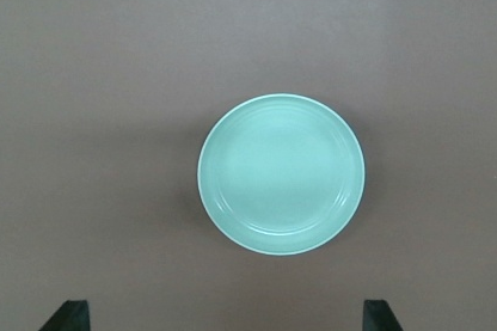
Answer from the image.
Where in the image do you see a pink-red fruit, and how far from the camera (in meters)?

I'd need a view that shows the pink-red fruit, and this one doesn't.

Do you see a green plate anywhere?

yes

